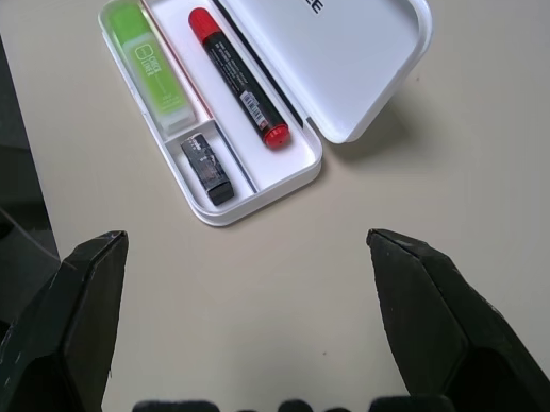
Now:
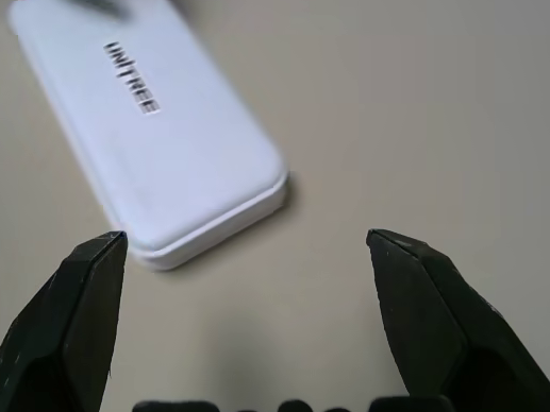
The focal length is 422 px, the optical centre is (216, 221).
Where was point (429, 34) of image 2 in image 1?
[457, 27]
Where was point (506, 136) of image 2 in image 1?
[522, 118]
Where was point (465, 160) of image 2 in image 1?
[483, 139]
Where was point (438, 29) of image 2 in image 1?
[467, 22]
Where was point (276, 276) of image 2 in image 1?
[313, 231]
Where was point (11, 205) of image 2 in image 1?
[91, 167]
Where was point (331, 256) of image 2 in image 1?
[361, 216]
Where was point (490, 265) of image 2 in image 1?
[500, 228]
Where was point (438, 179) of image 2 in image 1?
[458, 155]
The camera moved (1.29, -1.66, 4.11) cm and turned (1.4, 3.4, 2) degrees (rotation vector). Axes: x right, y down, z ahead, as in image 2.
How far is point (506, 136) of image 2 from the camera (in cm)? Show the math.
Same point in image 1: (522, 118)
Lens distortion: small
Without the rotation = (522, 118) rotated by (-1.4, -3.4, -2) degrees = (480, 123)
Parallax in x = 480 - 506 = -26 px
Pixels from centre = 480 - 216 = 264 px
Depth = (focal length * move right - pixels from centre * move ahead) / parallax = (422 * 1.29 - 264 * 4.11) / (-26) = (544.38 - 1085.04) / (-26) = -540.66 / (-26) = 20.8 cm
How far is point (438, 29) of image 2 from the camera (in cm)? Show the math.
Same point in image 1: (467, 22)
Lens distortion: small
Without the rotation = (467, 22) rotated by (-1.4, -3.4, -2) degrees = (425, 33)
Parallax in x = 425 - 438 = -13 px
Pixels from centre = 425 - 216 = 209 px
Depth = (focal length * move right - pixels from centre * move ahead) / parallax = (422 * 1.29 - 209 * 4.11) / (-13) = (544.38 - 858.99) / (-13) = -314.61 / (-13) = 24.2 cm
